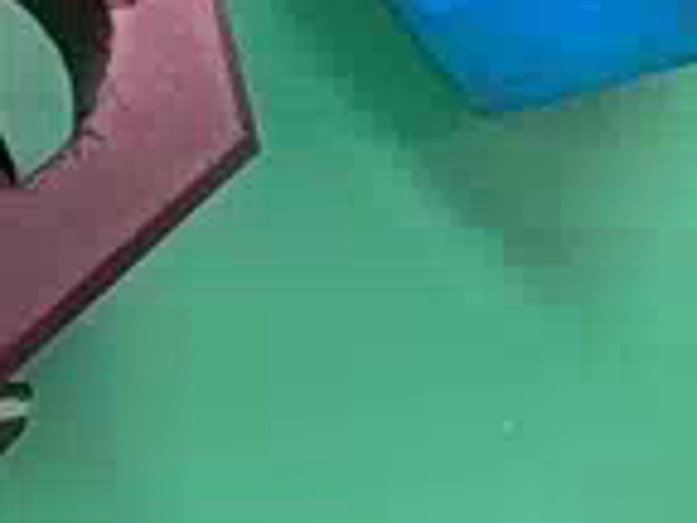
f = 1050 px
Input: Is the distance from the camera to the spot at pixel [394, 360] smaller than the distance from the camera to the spot at pixel [626, 7]?
Output: No
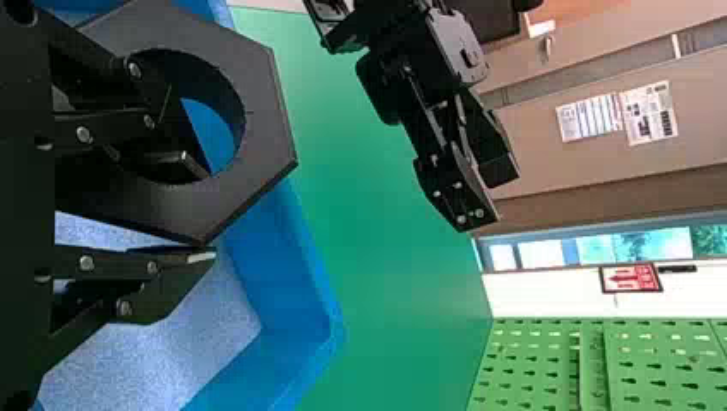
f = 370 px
Input: Is the distance from the camera to the spot at pixel [578, 291] smaller than the distance from the camera to the bin seen at [312, 334]?
Output: No
